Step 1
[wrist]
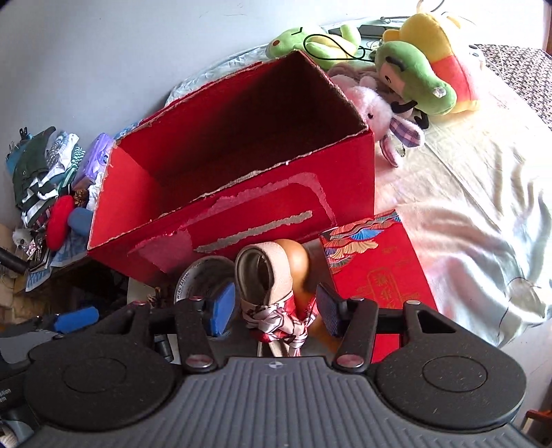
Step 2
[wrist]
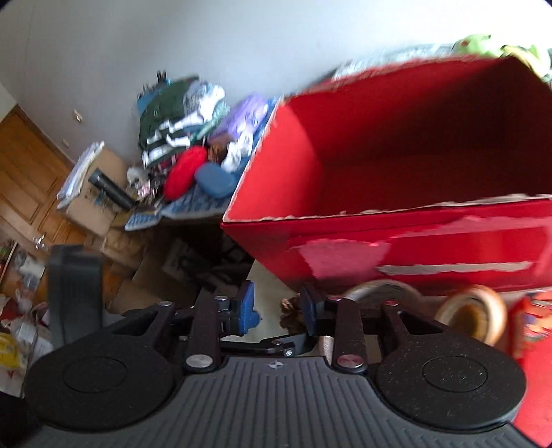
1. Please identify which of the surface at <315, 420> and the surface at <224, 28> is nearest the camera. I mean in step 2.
the surface at <315, 420>
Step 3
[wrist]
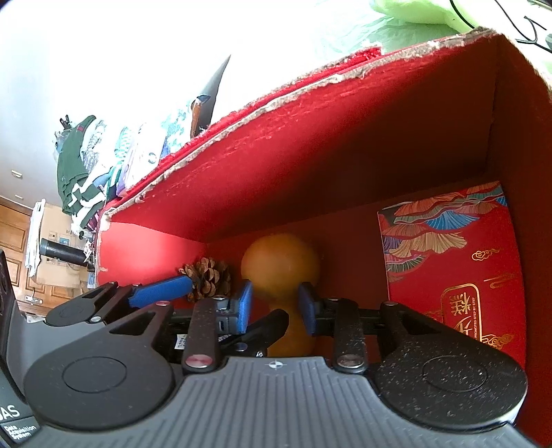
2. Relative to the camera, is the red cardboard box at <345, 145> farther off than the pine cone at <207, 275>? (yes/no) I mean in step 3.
no
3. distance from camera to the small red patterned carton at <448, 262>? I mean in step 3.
about 11.7 cm
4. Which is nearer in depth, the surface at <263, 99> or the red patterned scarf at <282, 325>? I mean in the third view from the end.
the red patterned scarf at <282, 325>
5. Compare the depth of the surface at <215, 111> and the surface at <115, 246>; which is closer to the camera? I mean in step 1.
the surface at <115, 246>
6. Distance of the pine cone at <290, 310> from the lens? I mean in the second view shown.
about 22.8 cm
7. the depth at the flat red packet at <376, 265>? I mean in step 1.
about 21.7 cm
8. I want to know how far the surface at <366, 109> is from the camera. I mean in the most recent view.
about 10.2 cm
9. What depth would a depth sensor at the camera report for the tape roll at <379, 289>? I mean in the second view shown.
about 18.4 cm
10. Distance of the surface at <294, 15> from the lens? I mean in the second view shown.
about 52.8 cm
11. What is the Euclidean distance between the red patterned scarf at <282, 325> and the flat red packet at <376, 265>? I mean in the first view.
about 9.9 cm
